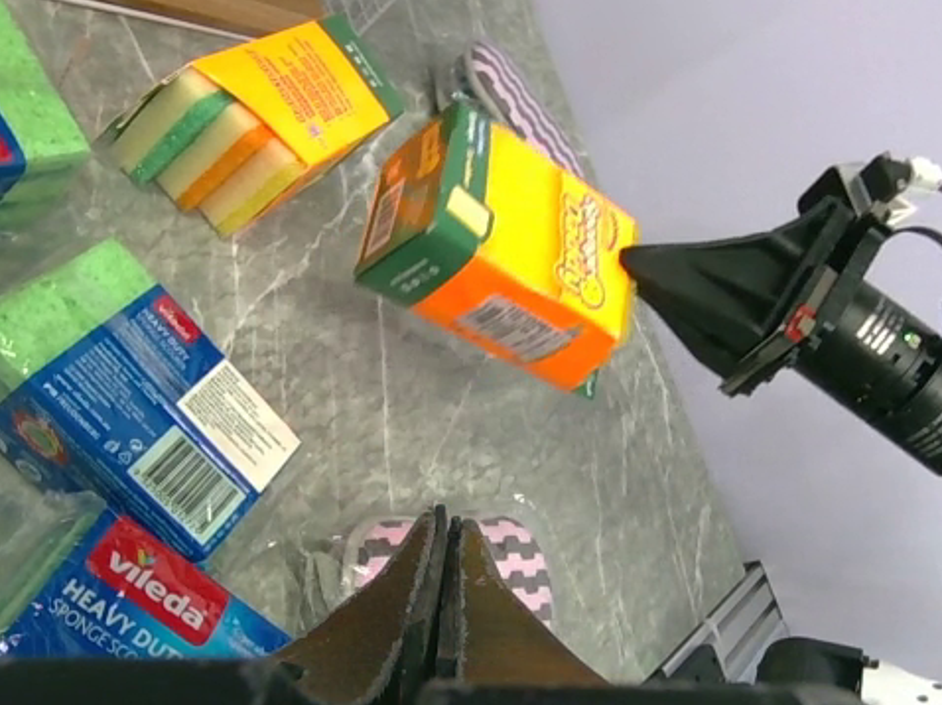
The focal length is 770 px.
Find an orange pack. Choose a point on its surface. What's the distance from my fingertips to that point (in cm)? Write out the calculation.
Where the fingertips would meet: at (451, 534), depth ≈ 14.9 cm
Orange pack: at (491, 241), depth ≈ 33.0 cm
Forward = object depth - fingertip depth = 33.0 - 14.9 = 18.1 cm
Right of the fingertips ≈ 1.0 cm
Down from the fingertips ≈ -10.4 cm
Distance = sqrt(forward^2 + right^2 + down^2) = sqrt(18.1^2 + 1.0^2 + (-10.4)^2) = 20.9 cm
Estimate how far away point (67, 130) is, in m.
0.300
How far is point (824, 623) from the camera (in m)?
0.825
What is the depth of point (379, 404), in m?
0.479
